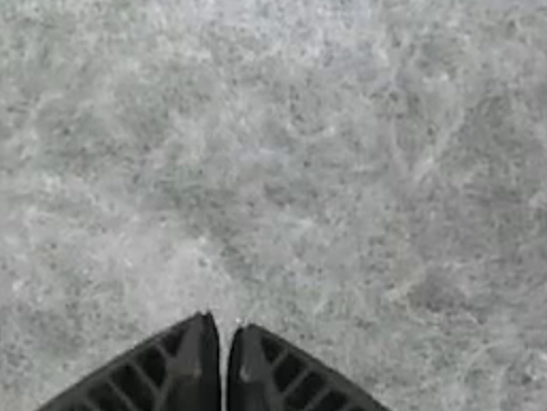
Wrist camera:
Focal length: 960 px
| real distance the point at (526, 182) to the point at (511, 7) | 0.04 m |
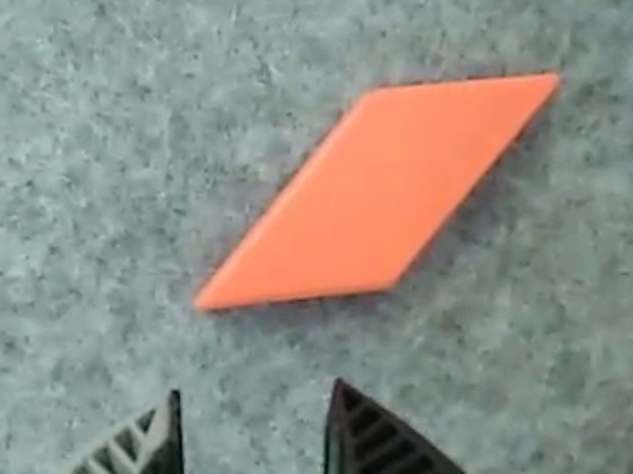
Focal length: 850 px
| real distance the point at (35, 12) to the point at (139, 179) | 0.03 m |
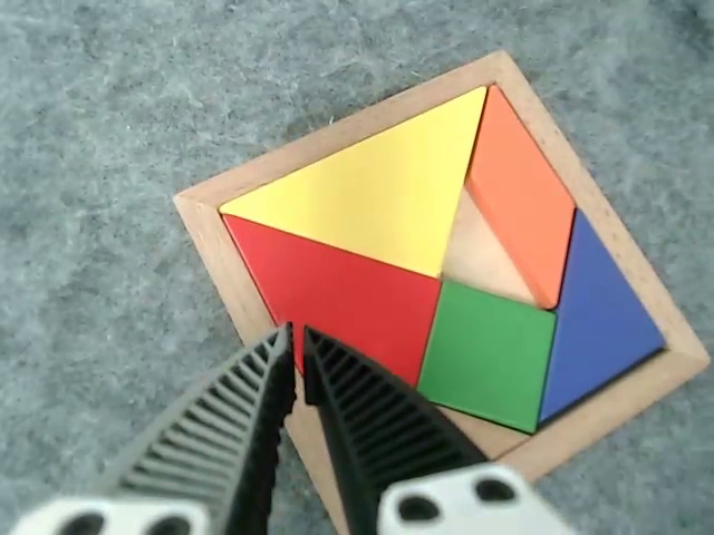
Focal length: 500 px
| real distance the point at (174, 112) to the point at (424, 324) | 0.13 m |
